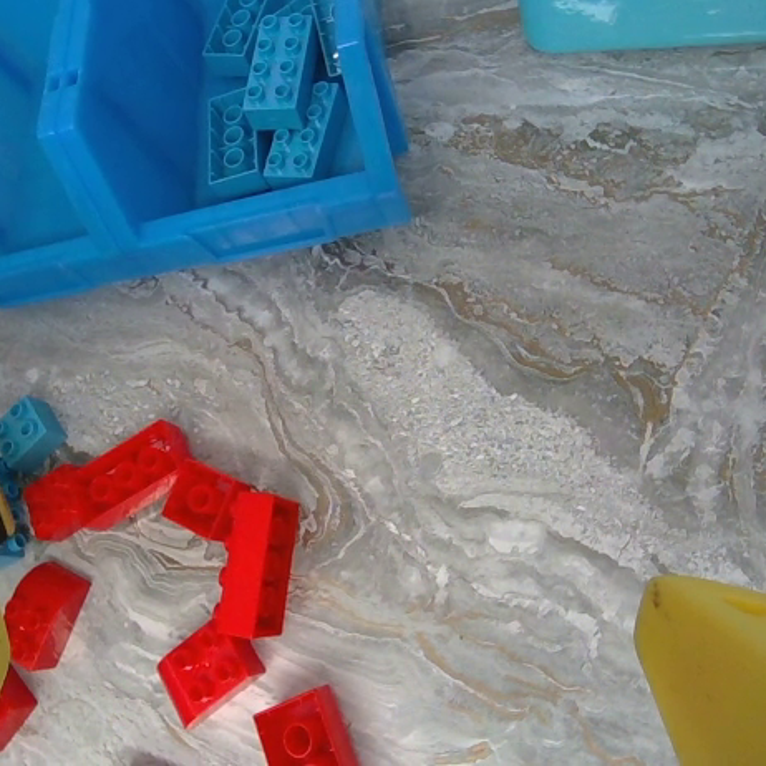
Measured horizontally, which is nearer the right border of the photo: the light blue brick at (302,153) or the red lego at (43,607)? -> the light blue brick
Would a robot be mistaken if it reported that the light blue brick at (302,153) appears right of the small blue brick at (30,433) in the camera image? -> no
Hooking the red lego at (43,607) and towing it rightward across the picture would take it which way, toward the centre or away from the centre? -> toward the centre
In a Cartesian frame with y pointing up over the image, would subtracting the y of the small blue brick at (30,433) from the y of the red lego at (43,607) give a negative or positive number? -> negative
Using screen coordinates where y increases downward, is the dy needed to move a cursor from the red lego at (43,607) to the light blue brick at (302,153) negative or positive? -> negative
